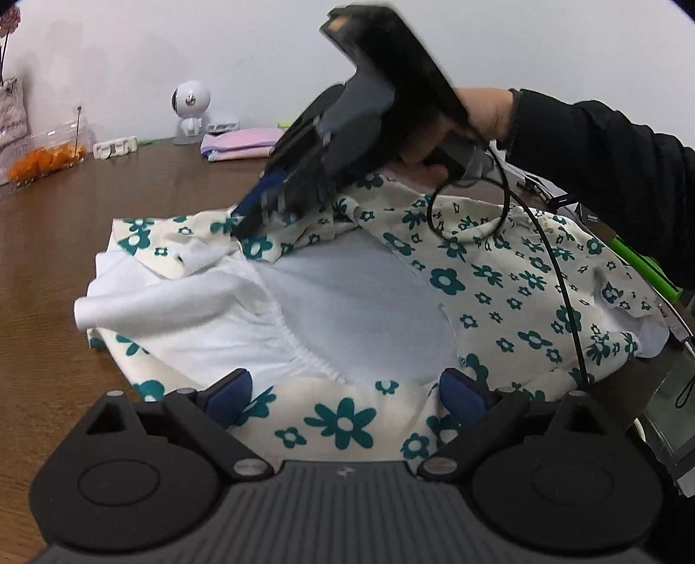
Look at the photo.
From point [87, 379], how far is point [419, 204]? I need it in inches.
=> approximately 11.8in
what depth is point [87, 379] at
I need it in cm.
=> approximately 13.5cm
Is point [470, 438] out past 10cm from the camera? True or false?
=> false
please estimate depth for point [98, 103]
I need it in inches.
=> approximately 17.3in
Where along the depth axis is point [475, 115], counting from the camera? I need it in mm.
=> approximately 202mm
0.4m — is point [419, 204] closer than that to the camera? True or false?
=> true
